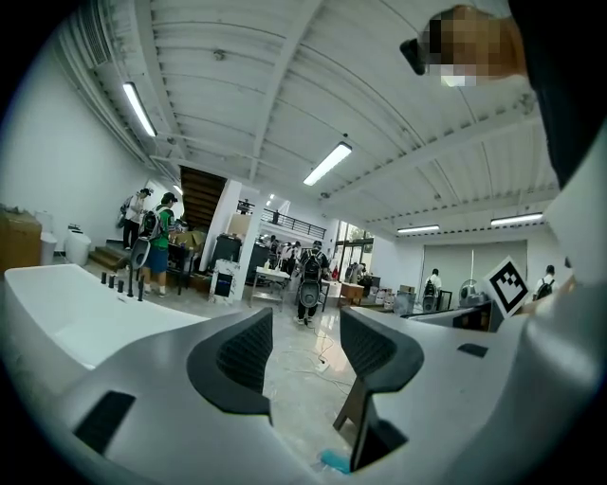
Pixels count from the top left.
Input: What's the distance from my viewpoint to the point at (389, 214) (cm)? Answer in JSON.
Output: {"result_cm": 364.3}
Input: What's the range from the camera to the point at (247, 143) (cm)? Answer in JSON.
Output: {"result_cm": 217.6}
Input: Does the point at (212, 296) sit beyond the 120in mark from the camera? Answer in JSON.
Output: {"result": false}
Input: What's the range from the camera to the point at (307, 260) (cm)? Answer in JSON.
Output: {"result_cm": 246.1}
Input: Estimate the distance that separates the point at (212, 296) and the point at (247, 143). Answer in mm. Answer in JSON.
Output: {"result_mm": 2861}
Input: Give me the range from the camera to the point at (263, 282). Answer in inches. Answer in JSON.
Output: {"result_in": 136.7}
